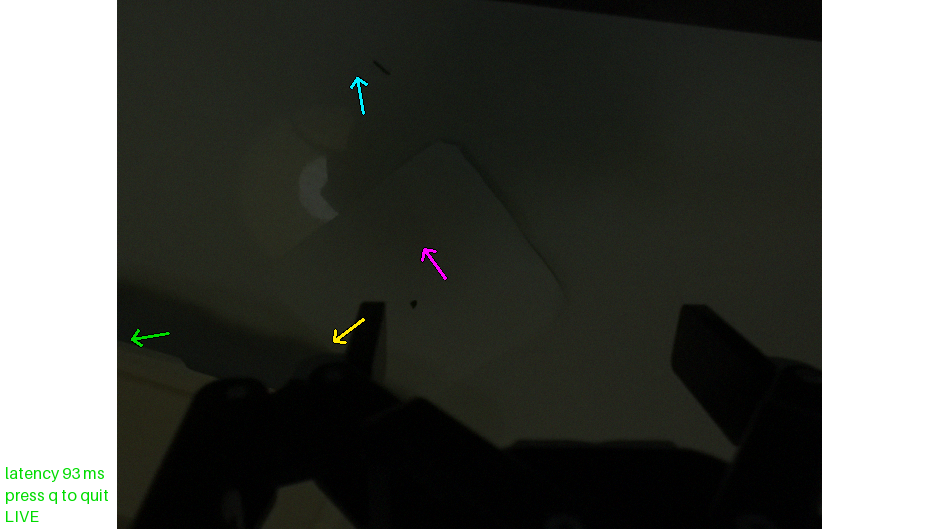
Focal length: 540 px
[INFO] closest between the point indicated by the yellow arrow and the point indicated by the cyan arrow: point indicated by the cyan arrow
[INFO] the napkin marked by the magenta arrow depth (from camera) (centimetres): 28.5
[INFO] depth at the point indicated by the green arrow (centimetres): 27.4
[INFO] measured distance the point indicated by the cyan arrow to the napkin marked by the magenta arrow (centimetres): 9.1
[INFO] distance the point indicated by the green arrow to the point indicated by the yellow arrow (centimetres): 10.6
